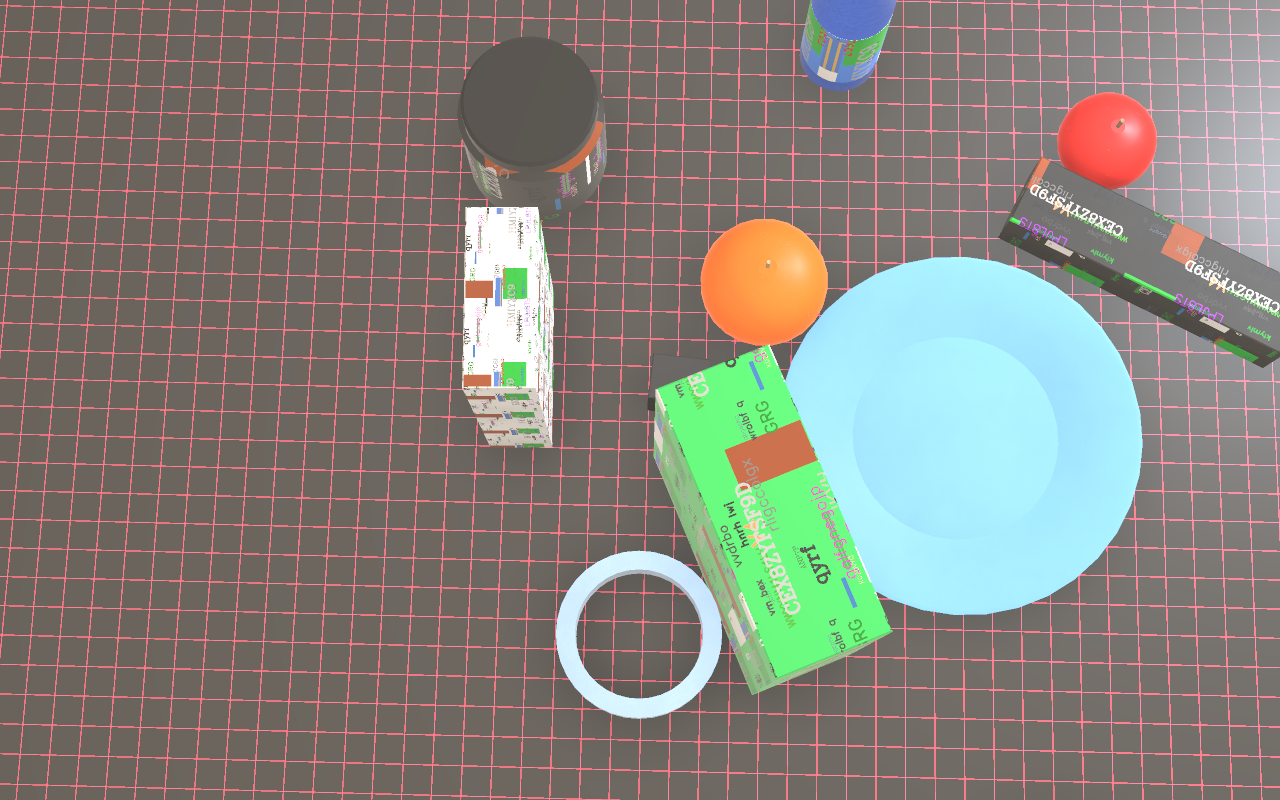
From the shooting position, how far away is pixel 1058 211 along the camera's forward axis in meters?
1.111

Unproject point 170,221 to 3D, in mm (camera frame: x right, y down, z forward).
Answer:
(-297, -113, 1151)

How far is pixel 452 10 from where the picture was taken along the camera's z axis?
1.179 m

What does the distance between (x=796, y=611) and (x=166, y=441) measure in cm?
44.0

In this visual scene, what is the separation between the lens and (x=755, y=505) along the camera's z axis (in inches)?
35.79

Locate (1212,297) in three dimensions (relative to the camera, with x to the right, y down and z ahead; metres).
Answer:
(0.346, -0.062, 1.101)

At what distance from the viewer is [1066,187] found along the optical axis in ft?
3.656

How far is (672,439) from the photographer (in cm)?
94.0

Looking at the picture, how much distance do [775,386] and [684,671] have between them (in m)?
0.247

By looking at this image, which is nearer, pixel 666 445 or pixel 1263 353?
pixel 666 445

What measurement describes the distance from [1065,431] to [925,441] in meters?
0.086

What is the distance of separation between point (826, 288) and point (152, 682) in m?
0.470

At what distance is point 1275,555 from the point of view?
1108 millimetres

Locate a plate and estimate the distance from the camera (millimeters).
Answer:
(969, 432), 1119 millimeters

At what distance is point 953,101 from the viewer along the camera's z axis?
1.166 meters

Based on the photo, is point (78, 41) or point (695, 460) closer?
point (695, 460)

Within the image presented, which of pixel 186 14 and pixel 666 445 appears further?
pixel 186 14

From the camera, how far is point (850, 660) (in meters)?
1.096
